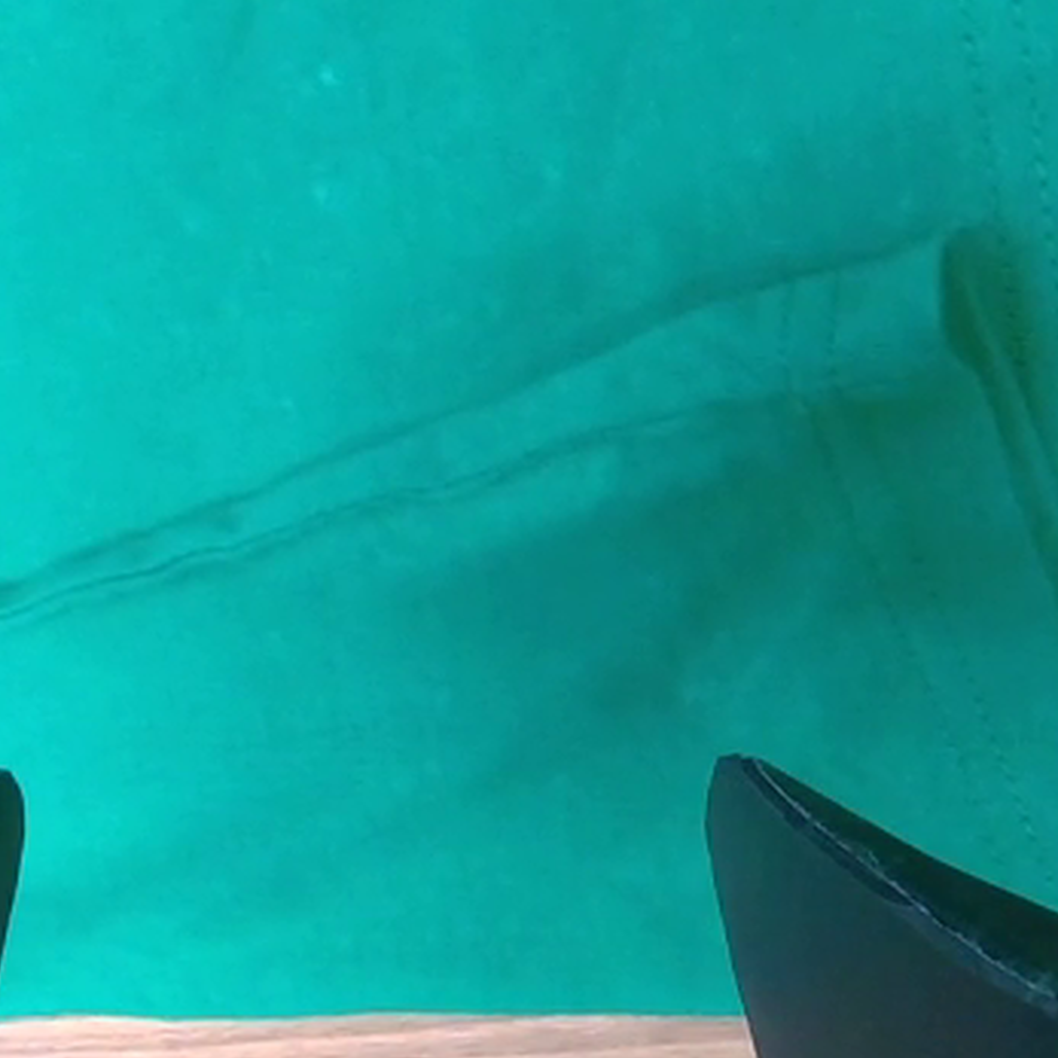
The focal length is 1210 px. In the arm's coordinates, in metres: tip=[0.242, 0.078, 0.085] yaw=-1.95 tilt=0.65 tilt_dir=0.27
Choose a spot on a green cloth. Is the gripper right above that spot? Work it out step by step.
Green cloth: pixel (339, 413)
Where the gripper would land: (522, 627)
Error right in the picture ≈ -0.032 m
Error up in the picture ≈ 0.034 m
Picture right, in the arm's axes = (cos(yaw), sin(yaw)) = (cos(-1.95), sin(-1.95)) = (-0.370, -0.929)
Picture up, in the arm's axes = (-sin(yaw), cos(yaw)) = (0.929, -0.370)
Move = error right × picture right + error up × picture up = -0.032 × (-0.370, -0.929) + 0.034 × (0.929, -0.370) = (0.043, 0.017) m
Target = tip + move = (0.242, 0.078) + (0.043, 0.017) = (0.285, 0.095) m
Length of the move = √(0.043² + 0.017²) = 0.046 m
Lined up (within 0.02 m)? 0.046 ≥ 0.02, so no
